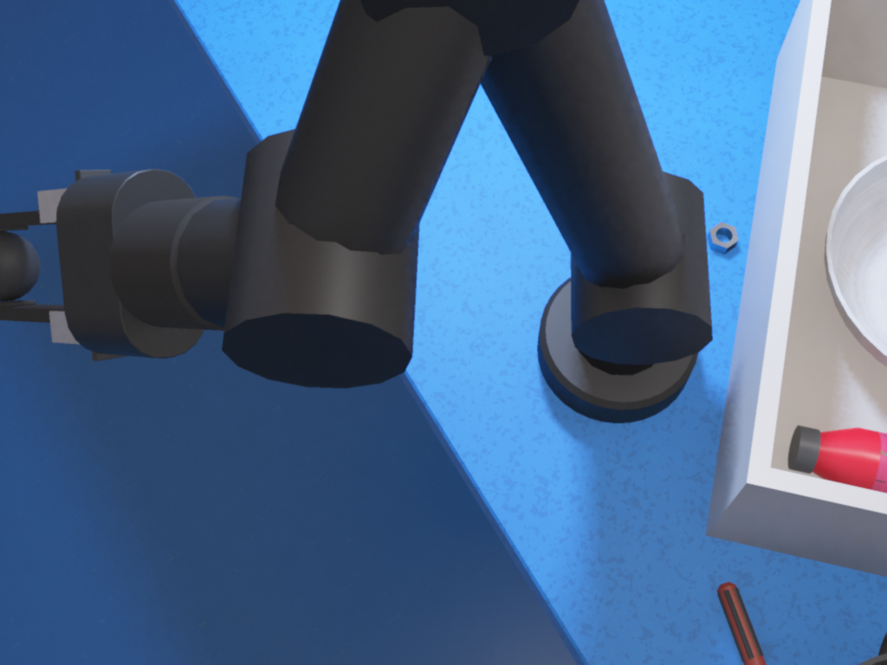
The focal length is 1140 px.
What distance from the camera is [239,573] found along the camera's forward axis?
62.06 inches

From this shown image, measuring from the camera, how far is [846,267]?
2.684 ft

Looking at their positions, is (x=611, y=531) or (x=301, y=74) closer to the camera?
(x=611, y=531)

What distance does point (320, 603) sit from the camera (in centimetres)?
155.8

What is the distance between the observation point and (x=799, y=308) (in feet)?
2.704

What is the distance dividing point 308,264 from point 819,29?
47.4 centimetres

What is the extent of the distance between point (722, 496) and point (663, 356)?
0.100 metres

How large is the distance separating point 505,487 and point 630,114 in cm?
32.1

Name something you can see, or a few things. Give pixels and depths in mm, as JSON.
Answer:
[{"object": "nut", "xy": [724, 231], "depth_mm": 849}]

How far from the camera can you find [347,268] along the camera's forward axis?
476 millimetres

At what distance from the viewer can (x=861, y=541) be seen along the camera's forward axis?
2.281ft

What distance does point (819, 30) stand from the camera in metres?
0.781

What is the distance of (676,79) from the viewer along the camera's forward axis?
912 millimetres

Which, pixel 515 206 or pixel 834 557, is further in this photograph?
pixel 515 206

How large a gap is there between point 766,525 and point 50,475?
3.949 feet

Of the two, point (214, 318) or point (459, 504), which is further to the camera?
point (459, 504)

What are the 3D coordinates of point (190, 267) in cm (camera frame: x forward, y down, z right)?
(53.6, -3.1, -11.9)

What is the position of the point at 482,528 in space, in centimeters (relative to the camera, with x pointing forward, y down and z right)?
(159.8, 27.4, 5.5)
